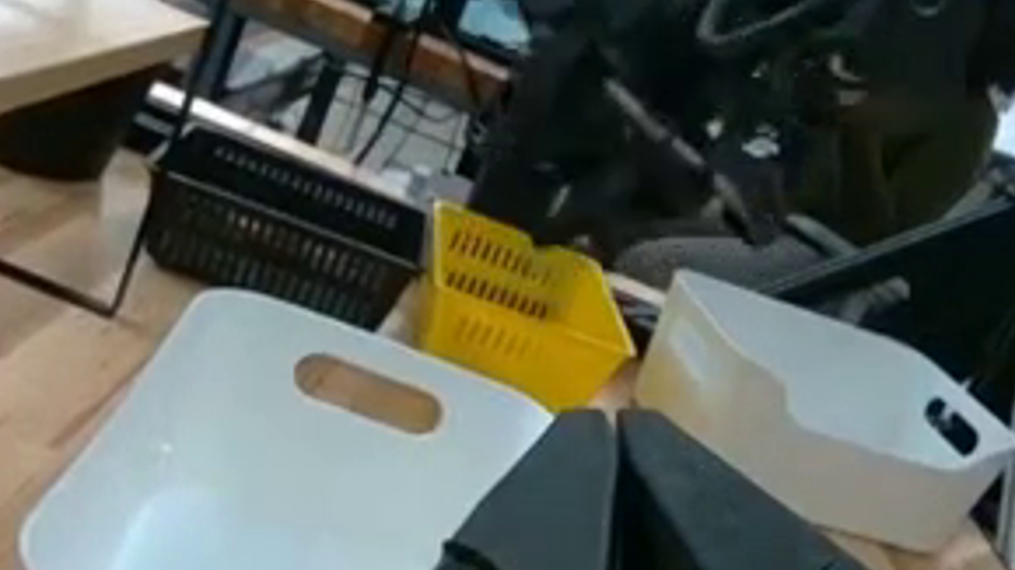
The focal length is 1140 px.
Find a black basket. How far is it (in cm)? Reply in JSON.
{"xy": [264, 225], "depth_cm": 60.2}
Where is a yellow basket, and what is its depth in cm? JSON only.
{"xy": [498, 312], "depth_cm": 60.4}
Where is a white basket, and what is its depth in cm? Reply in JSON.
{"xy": [232, 533], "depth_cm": 42.1}
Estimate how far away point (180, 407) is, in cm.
41.2
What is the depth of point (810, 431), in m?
0.609
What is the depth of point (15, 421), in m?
0.431
